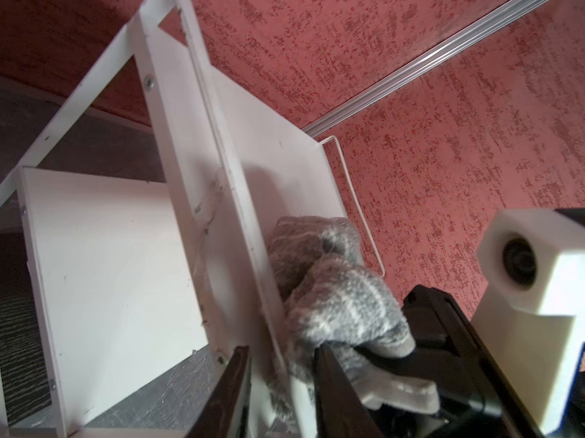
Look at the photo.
Please tell me whether the spot at pixel column 162, row 271 or the spot at pixel column 89, row 193 is farther from the camera.
(a) the spot at pixel column 89, row 193
(b) the spot at pixel column 162, row 271
b

What's the camera's distance to the spot at pixel column 158, row 348?
(a) 41 centimeters
(b) 24 centimeters
b

Along the viewing direction, how far away is the spot at pixel column 516, row 64?
(a) 204 centimeters
(b) 113 centimeters
(c) 62 centimeters
(d) 369 centimeters
c

Any idea how far the spot at pixel column 89, row 193 is from the spot at pixel column 62, row 299?
(a) 1 centimeter
(b) 5 centimeters
(c) 9 centimeters
(d) 2 centimeters
c

Depth reading at the spot at pixel column 362, row 85?
(a) 39 centimeters
(b) 72 centimeters
b

What's the depth to the spot at pixel column 105, row 307?
(a) 10 centimeters
(b) 2 centimeters
(c) 5 centimeters
(d) 21 centimeters
d

Report the depth value at the spot at pixel column 62, row 299.
(a) 38 centimeters
(b) 9 centimeters
(c) 19 centimeters
c

